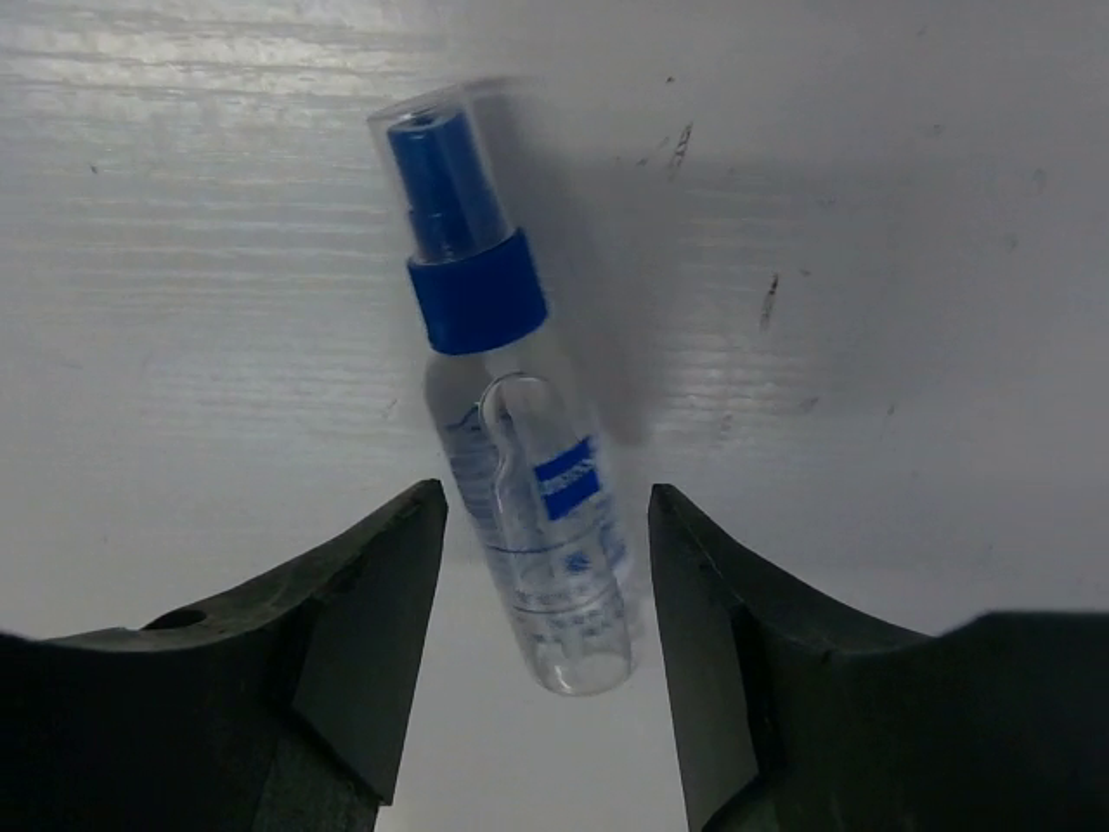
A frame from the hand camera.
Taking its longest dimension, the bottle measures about 13.5 cm.
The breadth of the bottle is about 3.0 cm.
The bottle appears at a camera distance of 12.9 cm.
